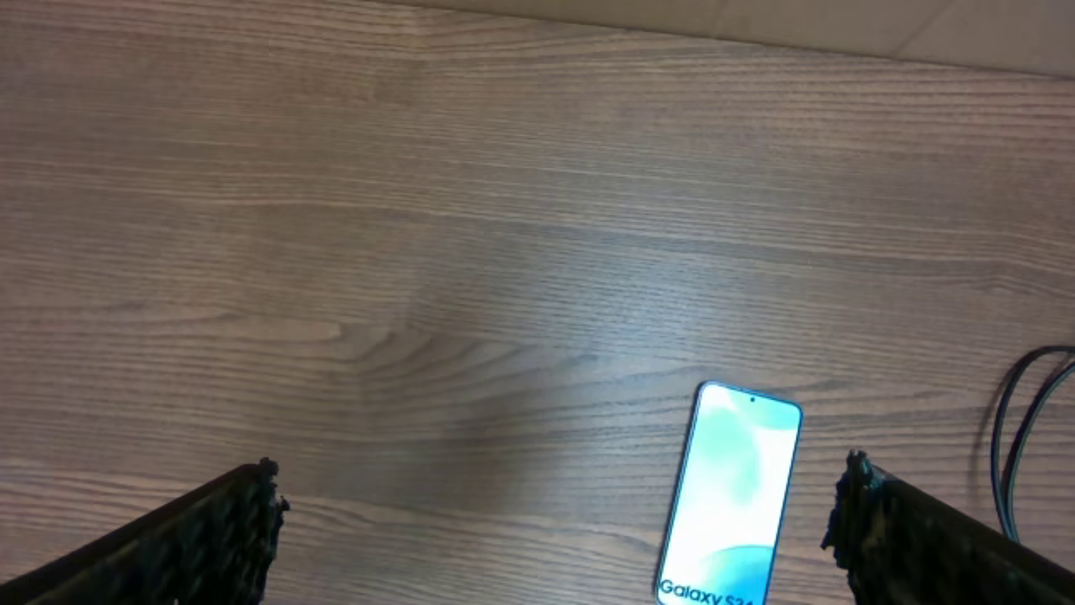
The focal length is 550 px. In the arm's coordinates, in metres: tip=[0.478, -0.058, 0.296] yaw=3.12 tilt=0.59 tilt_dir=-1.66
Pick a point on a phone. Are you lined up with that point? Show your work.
Phone: pixel (731, 494)
Going straight down, the gripper lands at: (519, 404)
Error right in the image ≈ 0.148 m
Error up in the image ≈ -0.061 m
Image right, in the arm's axes = (cos(yaw), sin(yaw)) = (cos(3.12), sin(3.12)) = (-1.000, 0.022)
Image up, in the arm's axes = (-sin(yaw), cos(yaw)) = (-0.022, -1.000)
Move = error right × image right + error up × image up = 0.148 × (-1.000, 0.022) + (-0.061) × (-0.022, -1.000) = (-0.147, 0.064) m
New position = tip + move = (0.478, -0.058) + (-0.147, 0.064) = (0.331, 0.006) m
Distance to move = √((-0.147)² + 0.064²) = 0.160 m
Lined up (within 0.02 m)? 0.160 ≥ 0.02, so no
